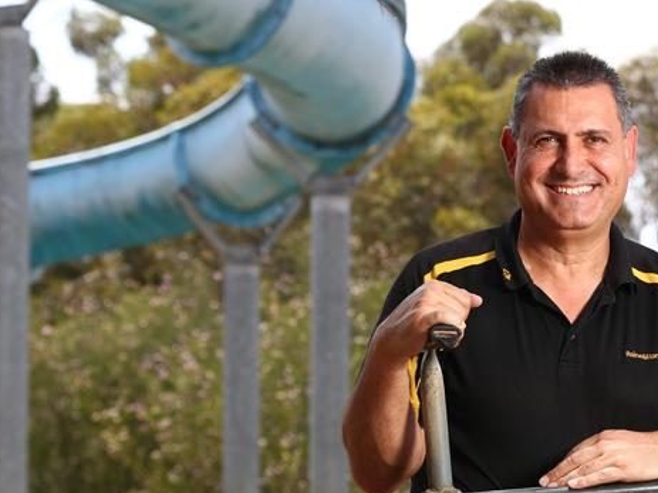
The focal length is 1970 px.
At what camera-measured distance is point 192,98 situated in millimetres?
31858

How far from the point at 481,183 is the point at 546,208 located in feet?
85.1

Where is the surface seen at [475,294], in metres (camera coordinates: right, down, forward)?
(0.21, 0.07, 2.77)

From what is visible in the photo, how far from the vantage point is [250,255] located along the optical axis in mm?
15181

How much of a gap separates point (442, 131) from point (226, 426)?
15.6m

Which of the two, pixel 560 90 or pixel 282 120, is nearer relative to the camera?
pixel 560 90

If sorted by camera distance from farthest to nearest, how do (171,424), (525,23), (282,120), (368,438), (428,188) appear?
1. (525,23)
2. (428,188)
3. (171,424)
4. (282,120)
5. (368,438)

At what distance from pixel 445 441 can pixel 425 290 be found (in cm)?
22

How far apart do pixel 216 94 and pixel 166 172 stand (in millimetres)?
15593

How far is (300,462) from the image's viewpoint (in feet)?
66.1

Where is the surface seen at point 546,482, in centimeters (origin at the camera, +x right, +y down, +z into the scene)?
(29, 31, 259)

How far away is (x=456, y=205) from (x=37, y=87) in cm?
1455

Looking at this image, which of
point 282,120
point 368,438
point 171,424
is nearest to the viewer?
point 368,438

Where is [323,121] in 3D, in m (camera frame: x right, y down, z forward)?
(-0.04, -0.85, 13.47)

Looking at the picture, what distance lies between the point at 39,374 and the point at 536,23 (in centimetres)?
1539

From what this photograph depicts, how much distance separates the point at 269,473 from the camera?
2026 cm

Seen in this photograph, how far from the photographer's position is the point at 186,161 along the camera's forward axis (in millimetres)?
15693

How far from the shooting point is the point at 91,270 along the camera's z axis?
32351mm

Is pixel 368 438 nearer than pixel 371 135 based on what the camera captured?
Yes

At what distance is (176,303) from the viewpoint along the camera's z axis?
78.5ft

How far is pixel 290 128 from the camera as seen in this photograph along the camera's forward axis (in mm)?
13847

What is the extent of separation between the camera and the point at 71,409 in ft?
73.3

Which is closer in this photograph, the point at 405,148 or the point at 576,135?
the point at 576,135
